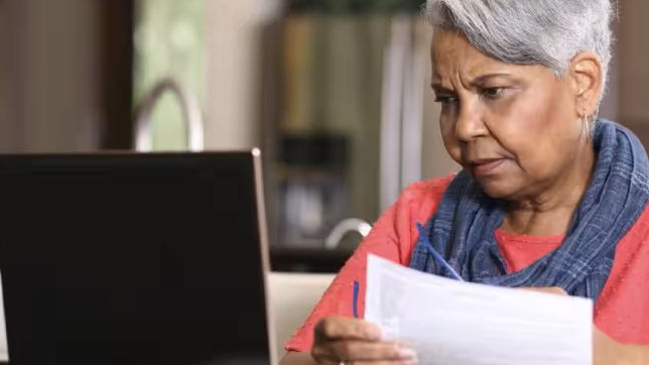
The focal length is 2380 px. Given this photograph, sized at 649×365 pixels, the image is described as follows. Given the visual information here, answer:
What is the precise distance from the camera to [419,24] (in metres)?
8.09

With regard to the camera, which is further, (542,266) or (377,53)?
(377,53)

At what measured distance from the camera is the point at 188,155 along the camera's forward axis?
204cm

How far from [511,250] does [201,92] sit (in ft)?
31.9

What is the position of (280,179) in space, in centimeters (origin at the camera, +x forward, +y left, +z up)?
(847, 16, 1)

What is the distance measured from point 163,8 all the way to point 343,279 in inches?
369

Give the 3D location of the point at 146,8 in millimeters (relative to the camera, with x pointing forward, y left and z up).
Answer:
(12318, 917, 897)

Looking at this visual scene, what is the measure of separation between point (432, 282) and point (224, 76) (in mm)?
6723

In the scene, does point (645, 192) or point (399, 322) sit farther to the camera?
point (645, 192)

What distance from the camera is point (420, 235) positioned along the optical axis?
313cm

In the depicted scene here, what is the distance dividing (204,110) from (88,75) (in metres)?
2.39

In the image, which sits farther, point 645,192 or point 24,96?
point 24,96

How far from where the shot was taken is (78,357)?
2.18m

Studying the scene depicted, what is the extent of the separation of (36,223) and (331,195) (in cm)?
617

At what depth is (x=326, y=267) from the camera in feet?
12.5

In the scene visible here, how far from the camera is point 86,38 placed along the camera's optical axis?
12120mm

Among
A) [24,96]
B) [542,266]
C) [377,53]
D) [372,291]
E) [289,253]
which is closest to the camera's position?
[372,291]

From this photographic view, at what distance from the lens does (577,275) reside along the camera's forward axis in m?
2.87

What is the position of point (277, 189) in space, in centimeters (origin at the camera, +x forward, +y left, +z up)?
(846, 17, -2)

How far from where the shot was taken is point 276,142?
28.1ft

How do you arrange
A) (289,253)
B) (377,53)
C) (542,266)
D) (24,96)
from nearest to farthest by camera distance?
1. (542,266)
2. (289,253)
3. (377,53)
4. (24,96)

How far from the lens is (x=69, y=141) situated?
12129 mm

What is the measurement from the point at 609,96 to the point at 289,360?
18.6ft
